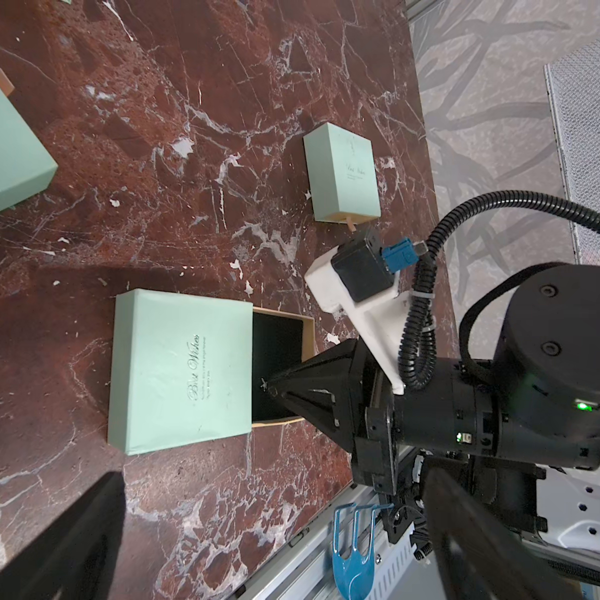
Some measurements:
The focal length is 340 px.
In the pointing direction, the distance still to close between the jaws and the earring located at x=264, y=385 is 6.3 inches.
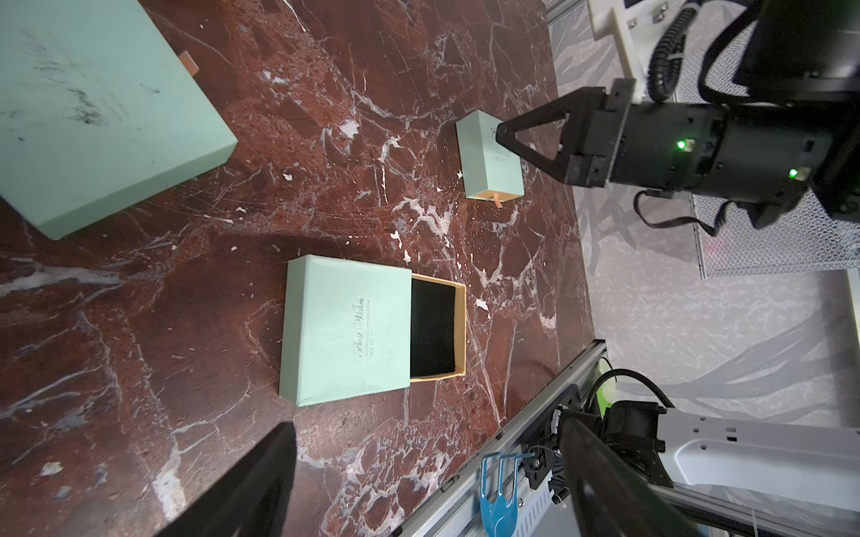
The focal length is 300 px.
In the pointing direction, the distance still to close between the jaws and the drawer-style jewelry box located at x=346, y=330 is 4.3 inches.
